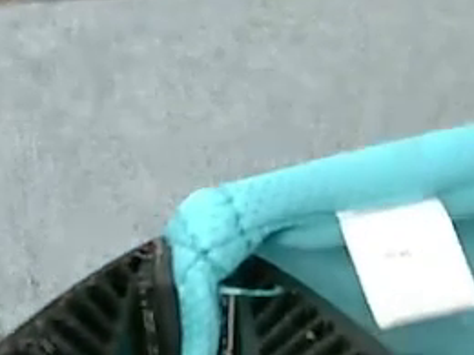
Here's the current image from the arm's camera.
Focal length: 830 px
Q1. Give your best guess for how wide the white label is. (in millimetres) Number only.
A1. 17

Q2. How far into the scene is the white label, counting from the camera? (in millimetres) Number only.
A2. 128

